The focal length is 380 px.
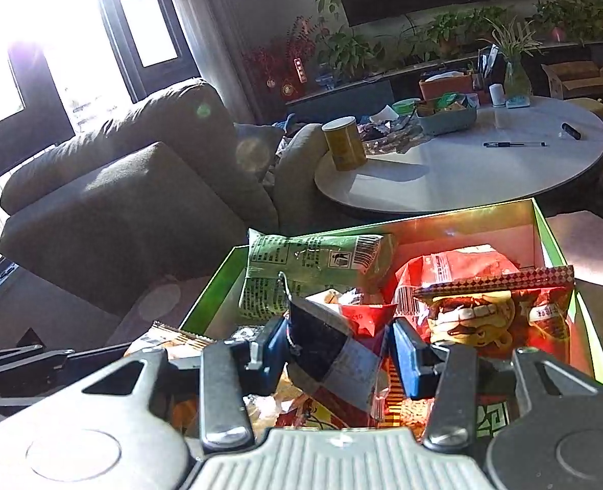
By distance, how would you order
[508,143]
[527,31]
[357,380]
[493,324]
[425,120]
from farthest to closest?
[527,31] → [425,120] → [508,143] → [493,324] → [357,380]

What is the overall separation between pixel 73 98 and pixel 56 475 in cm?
177.3

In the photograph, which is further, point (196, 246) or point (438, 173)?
point (438, 173)

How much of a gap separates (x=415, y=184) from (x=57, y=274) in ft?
2.628

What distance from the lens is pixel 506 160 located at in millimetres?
672

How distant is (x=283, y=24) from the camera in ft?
7.165

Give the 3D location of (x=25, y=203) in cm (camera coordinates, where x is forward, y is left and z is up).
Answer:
(62.8, 57.5, 7.8)

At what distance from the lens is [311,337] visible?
0.120 metres

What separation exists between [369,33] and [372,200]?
188.8 centimetres

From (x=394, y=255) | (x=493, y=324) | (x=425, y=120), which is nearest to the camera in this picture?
(x=493, y=324)

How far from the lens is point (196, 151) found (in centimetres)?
57.6

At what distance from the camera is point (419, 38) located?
2009 mm

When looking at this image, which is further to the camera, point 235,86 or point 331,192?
point 235,86

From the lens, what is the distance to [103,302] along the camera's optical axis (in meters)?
0.850

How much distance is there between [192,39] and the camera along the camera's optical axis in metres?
1.996

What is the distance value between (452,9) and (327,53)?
2.813ft

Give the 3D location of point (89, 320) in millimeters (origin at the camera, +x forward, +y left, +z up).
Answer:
(1179, 756, -268)

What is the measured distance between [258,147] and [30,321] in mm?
901

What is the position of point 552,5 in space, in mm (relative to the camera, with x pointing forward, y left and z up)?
(1601, -1511, 1486)

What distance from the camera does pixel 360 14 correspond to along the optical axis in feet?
6.685

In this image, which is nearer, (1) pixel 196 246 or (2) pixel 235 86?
(1) pixel 196 246

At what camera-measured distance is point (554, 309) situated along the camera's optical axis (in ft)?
0.516

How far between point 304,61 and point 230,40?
0.506 m
